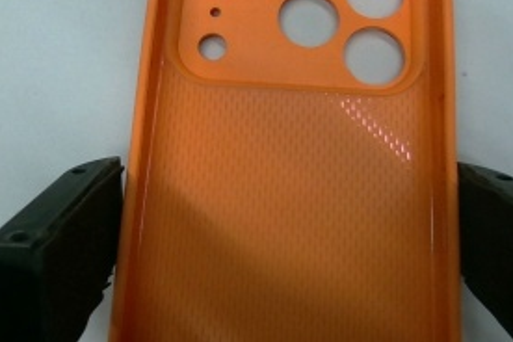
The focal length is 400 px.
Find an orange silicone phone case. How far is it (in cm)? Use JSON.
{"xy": [285, 276], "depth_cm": 8.6}
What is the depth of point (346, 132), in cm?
9.1
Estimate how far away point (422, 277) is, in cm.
8.5
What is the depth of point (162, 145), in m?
0.092
